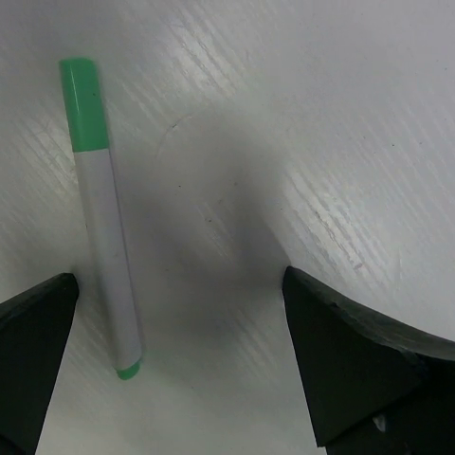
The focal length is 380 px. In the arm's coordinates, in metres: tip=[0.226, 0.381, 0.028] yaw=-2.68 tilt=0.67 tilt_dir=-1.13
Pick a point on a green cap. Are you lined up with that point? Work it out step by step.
Green cap: pixel (85, 103)
Going straight down, the gripper lands at: (178, 276)
Gap right in the picture ≈ -0.030 m
Gap up in the picture ≈ 0.066 m
Picture right, in the arm's axes = (cos(yaw), sin(yaw)) = (cos(-2.68), sin(-2.68)) = (-0.895, -0.445)
Picture up, in the arm's axes = (-sin(yaw), cos(yaw)) = (0.445, -0.895)
Move = gap right · picture right + gap up · picture up = -0.030 · (-0.895, -0.445) + 0.066 · (0.445, -0.895) = (0.056, -0.046) m
New position = tip + move = (0.226, 0.381) + (0.056, -0.046) = (0.282, 0.335) m
Length of the move = √(0.056² + (-0.046)²) = 0.072 m
Lined up (within 0.02 m)? 0.072 ≥ 0.02, so no
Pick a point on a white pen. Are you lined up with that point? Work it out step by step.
White pen: pixel (112, 255)
Going straight down, the gripper lands at: (178, 276)
Gap right in the picture ≈ -0.025 m
Gap up in the picture ≈ 0.010 m
Picture right, in the arm's axes = (cos(yaw), sin(yaw)) = (cos(-2.68), sin(-2.68)) = (-0.895, -0.445)
Picture up, in the arm's axes = (-sin(yaw), cos(yaw)) = (0.445, -0.895)
Move = gap right · picture right + gap up · picture up = -0.025 · (-0.895, -0.445) + 0.010 · (0.445, -0.895) = (0.027, 0.002) m
New position = tip + move = (0.226, 0.381) + (0.027, 0.002) = (0.253, 0.383) m
Length of the move = √(0.027² + 0.002²) = 0.027 m
Lined up (within 0.02 m)? 0.027 ≥ 0.02, so no
